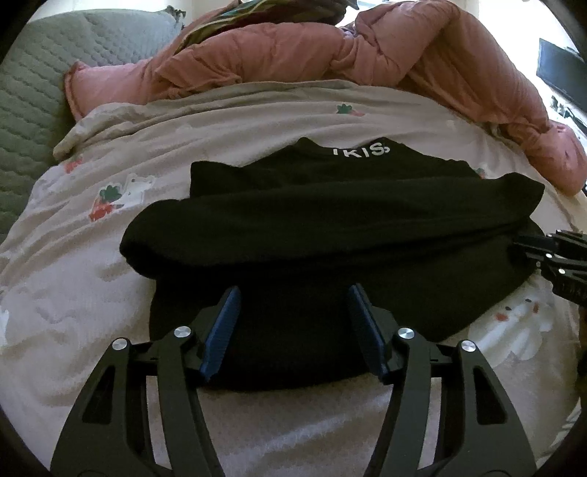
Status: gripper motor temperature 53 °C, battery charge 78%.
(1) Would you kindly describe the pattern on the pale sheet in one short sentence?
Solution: The pale sheet has a scattered print that includes white flowers and small red shapes with green tops.
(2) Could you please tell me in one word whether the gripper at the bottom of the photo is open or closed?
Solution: Open
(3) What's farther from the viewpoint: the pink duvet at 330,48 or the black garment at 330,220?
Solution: the pink duvet
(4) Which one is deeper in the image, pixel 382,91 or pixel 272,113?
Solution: pixel 382,91
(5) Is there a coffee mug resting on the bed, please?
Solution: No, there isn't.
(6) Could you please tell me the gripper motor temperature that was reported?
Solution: It is 53 °C.
